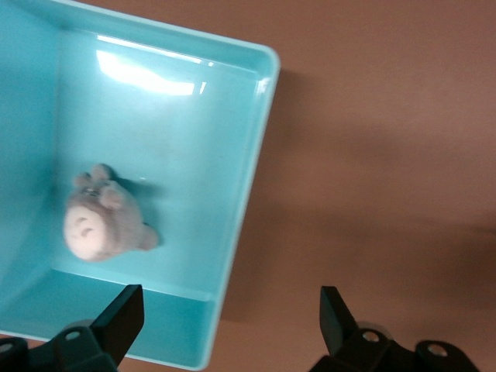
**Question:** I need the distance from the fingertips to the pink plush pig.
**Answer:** approx. 194 mm

